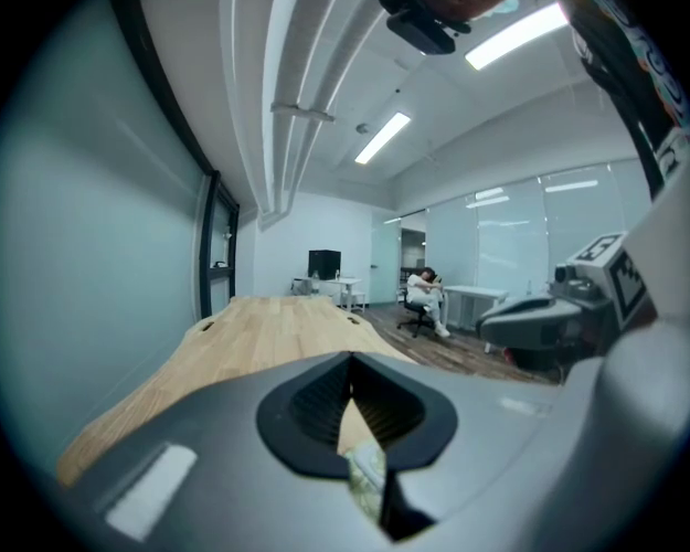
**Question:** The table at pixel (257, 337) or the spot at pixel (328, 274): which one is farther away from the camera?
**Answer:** The more distant is the spot at pixel (328, 274).

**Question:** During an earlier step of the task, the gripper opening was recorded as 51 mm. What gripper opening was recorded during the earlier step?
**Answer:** 51 mm

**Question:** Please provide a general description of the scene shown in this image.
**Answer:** The image is a fisheye view of an office-like room with frosted glass panels, white walls and exposed ceiling pipes. A grey gripper with a dark opening occupies the foreground, with a light wooden tabletop extending beyond it. White tables and a person on a chair are visible farther back.

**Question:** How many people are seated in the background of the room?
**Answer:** There is one person seated in the background.

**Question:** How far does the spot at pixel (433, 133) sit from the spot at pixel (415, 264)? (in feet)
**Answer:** The distance is about 10.4 feet.

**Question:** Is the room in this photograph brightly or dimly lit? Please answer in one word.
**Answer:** Brightly

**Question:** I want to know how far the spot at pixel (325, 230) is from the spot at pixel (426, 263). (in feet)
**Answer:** ~8.0 feet

